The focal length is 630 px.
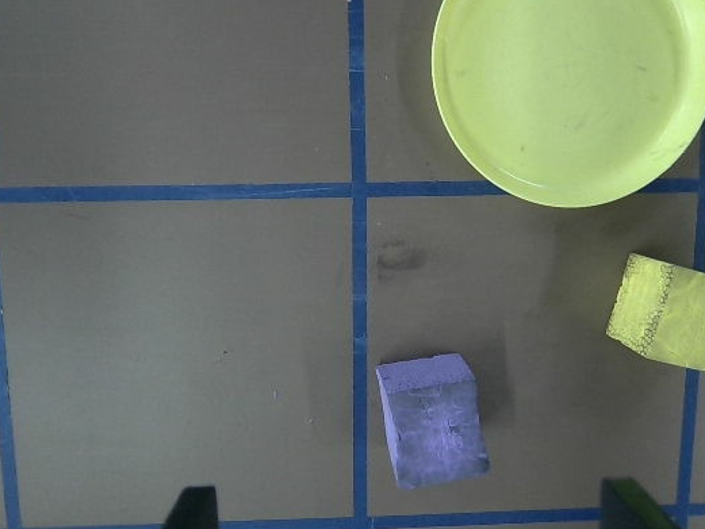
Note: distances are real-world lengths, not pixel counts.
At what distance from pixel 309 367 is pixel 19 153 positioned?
233 millimetres

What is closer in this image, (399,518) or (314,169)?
(314,169)

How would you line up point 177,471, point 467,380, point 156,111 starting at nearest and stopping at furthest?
point 467,380
point 156,111
point 177,471

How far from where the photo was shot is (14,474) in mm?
433

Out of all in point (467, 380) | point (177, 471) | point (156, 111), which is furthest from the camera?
point (177, 471)

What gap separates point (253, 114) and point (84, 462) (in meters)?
0.27

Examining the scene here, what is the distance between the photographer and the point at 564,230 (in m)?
0.42

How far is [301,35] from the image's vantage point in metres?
0.40

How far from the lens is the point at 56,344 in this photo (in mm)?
421

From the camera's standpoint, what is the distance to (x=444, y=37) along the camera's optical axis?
1.287ft

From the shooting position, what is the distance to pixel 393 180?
41.3 centimetres

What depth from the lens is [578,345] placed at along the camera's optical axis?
1.426ft

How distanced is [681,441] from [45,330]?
451mm

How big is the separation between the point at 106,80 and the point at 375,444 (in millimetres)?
301

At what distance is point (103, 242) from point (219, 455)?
0.542ft

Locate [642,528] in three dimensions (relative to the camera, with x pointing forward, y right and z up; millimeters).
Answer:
(123, 57, -52)

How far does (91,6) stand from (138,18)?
0.03 metres

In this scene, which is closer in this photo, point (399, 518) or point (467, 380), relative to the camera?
point (467, 380)

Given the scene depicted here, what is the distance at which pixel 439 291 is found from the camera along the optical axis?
425 mm

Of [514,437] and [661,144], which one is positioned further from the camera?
[514,437]

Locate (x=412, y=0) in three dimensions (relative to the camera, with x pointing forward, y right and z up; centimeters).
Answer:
(39.7, 3.8, 16.8)

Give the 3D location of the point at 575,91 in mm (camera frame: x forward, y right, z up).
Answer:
(406, 146, 113)

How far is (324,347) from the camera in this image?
0.43 m
